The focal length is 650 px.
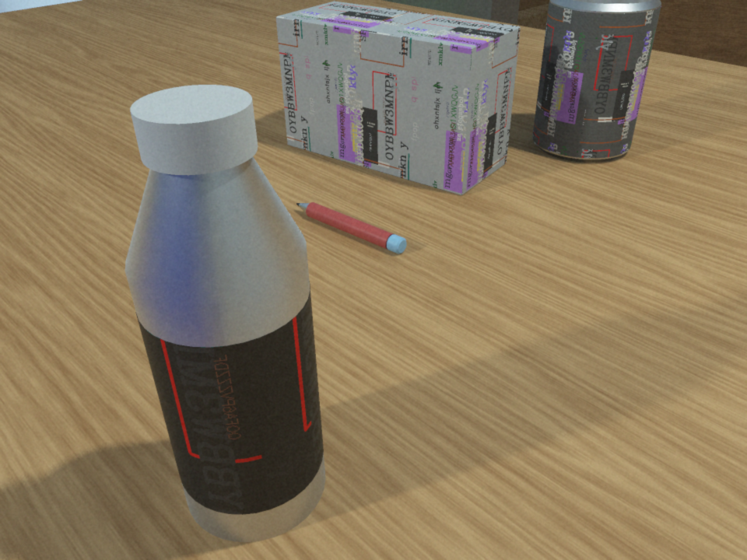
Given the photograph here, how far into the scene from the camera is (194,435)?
0.197 meters

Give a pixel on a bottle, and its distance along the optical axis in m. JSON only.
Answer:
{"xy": [226, 316], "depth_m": 0.171}

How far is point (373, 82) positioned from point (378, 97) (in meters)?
0.011

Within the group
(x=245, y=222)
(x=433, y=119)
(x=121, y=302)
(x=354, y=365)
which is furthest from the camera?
(x=433, y=119)

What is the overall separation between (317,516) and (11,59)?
730 mm

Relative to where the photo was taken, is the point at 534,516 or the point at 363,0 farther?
the point at 363,0

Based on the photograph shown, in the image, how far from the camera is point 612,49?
0.435 m

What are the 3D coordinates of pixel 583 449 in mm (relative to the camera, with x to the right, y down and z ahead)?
(82, 66, 255)

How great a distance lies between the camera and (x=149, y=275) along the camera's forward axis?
6.72 inches

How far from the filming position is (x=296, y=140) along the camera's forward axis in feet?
1.677

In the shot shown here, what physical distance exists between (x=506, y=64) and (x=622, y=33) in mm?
78

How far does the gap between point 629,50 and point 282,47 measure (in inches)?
9.51

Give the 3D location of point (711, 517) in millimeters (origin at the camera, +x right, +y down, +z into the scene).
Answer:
(118, 83, 229)

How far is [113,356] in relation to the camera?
1.006ft

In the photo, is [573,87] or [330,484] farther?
[573,87]

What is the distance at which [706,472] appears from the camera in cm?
24.5

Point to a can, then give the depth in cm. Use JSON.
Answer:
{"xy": [593, 77], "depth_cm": 44.7}

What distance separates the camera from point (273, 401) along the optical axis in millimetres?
194

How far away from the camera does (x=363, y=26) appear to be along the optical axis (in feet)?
1.427
